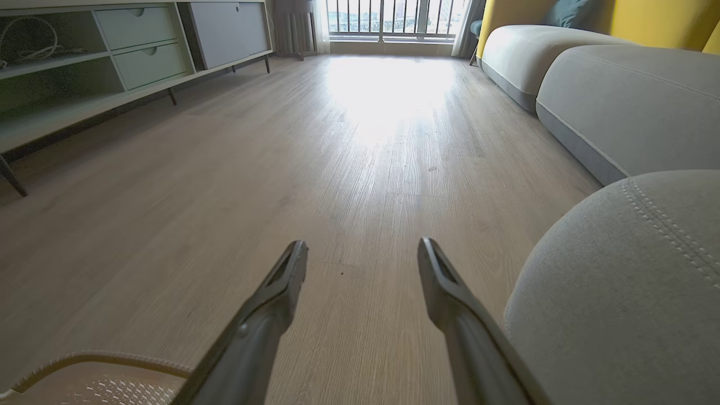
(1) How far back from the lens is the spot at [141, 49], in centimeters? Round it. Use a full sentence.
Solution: From the lens, the spot at [141, 49] is about 118 centimeters away.
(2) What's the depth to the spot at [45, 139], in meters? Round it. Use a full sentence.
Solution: The spot at [45, 139] appears at a camera distance of 1.16 meters.
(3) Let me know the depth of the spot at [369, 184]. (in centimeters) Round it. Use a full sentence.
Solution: In this image, the depth of the spot at [369, 184] is roughly 88 centimeters.
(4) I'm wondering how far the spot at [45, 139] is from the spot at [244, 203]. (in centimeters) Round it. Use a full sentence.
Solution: Taking depth into account, the spot at [244, 203] and the spot at [45, 139] are 115 centimeters apart.
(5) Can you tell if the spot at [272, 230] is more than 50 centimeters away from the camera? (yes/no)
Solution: Yes.
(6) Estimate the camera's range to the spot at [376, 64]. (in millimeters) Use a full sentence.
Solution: The spot at [376, 64] appears at a camera distance of 2584 millimeters.
